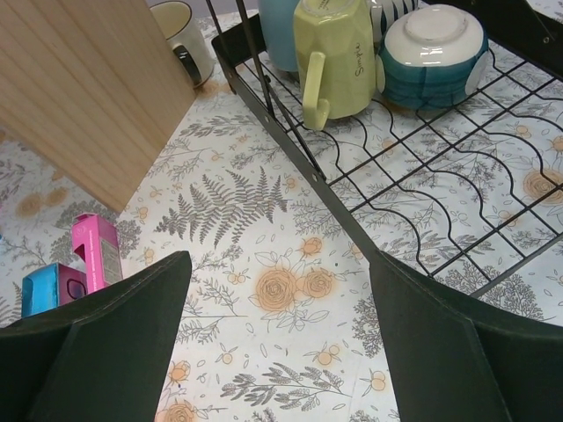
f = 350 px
[request] To move the bowl at column 433, row 54 away from the middle of the image, do I slide it right or left?
[reply] right
[request] From the camera's view, which side of the yellow mug, right or left, is nearer to the gripper?
[reply] left
